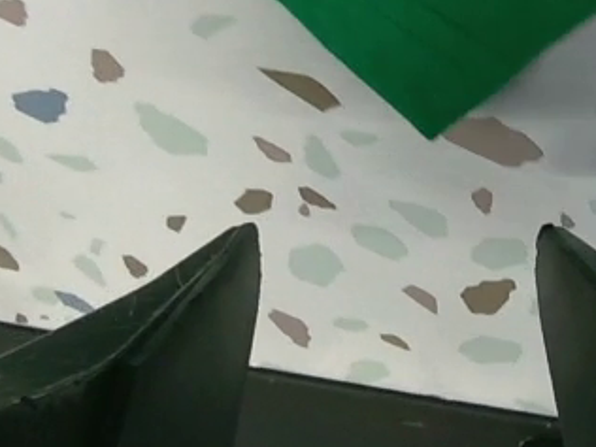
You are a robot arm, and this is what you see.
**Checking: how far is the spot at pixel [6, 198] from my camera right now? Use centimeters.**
24.9 cm

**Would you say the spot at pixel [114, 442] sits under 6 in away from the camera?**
yes

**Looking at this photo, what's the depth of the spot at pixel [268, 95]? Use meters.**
0.170 m

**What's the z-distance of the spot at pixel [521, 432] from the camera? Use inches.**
9.9 in

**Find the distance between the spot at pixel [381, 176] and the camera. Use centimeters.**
17.8 cm

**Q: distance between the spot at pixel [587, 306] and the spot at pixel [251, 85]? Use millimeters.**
94 mm

